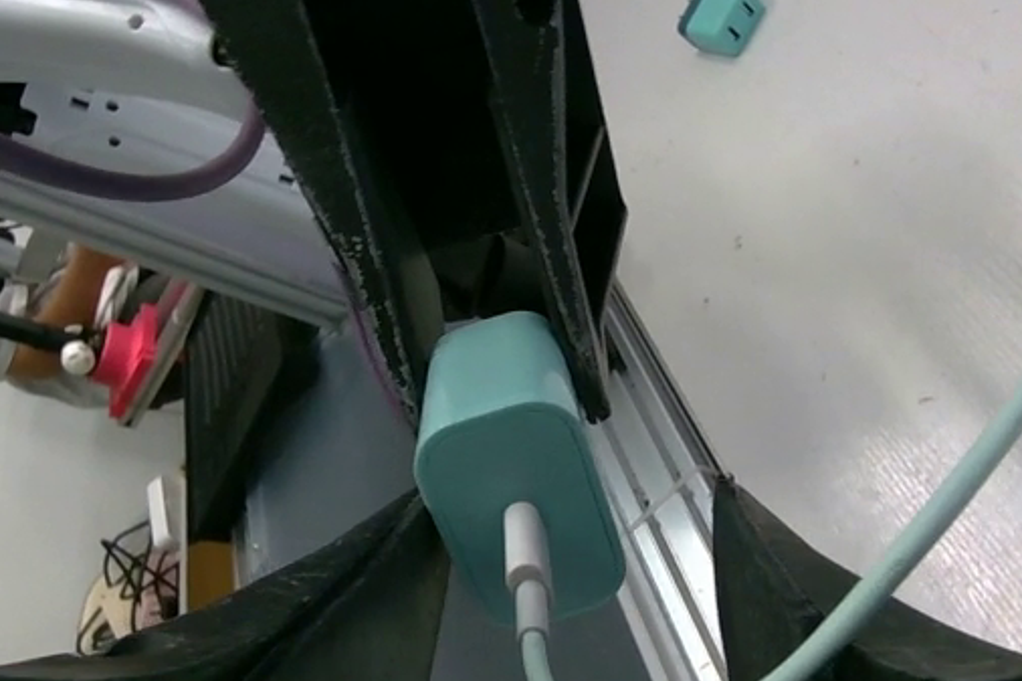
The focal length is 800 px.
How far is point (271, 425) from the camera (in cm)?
91.4
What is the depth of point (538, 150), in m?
0.156
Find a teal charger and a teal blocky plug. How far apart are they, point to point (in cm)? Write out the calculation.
Teal charger: pixel (501, 429), depth ~ 12.4 cm
Teal blocky plug: pixel (722, 17), depth ~ 52.4 cm
Difference in the image plane ~ 27.3 cm
Depth difference = 52.4 - 12.4 = 40.0 cm
Distance = sqrt(difference in the image plane**2 + depth difference**2) = sqrt(27.3**2 + 40.0**2) = 48.4 cm
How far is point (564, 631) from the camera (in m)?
0.511
